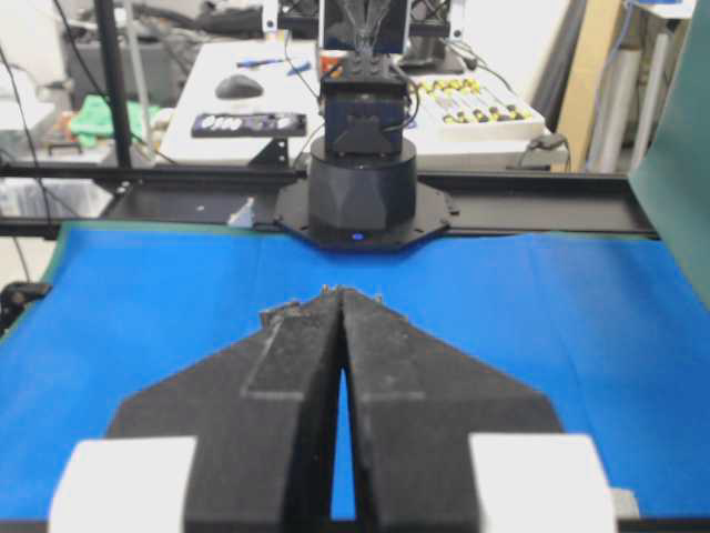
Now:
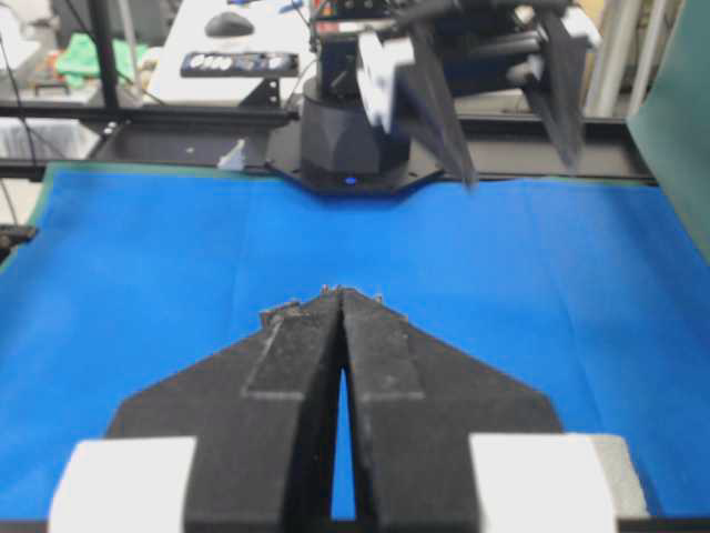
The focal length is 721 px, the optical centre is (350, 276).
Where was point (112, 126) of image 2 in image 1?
[125, 185]
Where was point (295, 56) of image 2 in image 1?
[303, 116]
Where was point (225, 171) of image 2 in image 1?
[235, 228]
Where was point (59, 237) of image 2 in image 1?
[72, 293]
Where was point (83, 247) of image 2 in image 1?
[95, 303]
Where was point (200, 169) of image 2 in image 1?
[210, 226]
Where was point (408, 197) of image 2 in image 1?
[415, 251]
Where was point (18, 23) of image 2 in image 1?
[34, 86]
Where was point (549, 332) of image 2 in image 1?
[556, 386]
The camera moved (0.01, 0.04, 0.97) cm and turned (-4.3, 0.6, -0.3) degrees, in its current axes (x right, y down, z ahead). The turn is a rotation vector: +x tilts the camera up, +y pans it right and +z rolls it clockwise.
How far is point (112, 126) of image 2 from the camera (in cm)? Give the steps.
Match in image 1: (125, 185)
Lens distortion: small
With the camera's turn undone = (125, 185) rotated by (4.3, -0.6, 0.3) degrees = (114, 128)
Shift in x = 114 - 112 = 2 px, too small to triangulate
Depth by eye ≈ 90.9 cm
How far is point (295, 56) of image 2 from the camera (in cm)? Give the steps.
Match in image 1: (303, 116)
Lens distortion: small
With the camera's turn undone = (303, 116) rotated by (4.3, -0.6, 0.3) degrees = (295, 58)
Shift in y = 58 - 56 = 2 px, too small to triangulate
Depth by eye ≈ 120.3 cm
